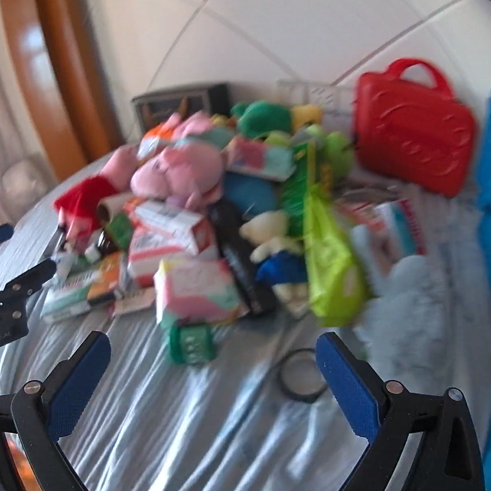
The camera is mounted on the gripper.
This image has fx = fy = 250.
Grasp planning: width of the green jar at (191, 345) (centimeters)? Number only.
4.9
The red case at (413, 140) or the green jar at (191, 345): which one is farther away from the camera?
red case
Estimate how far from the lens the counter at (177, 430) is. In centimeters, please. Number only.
20.7
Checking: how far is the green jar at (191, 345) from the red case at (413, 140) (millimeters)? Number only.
557
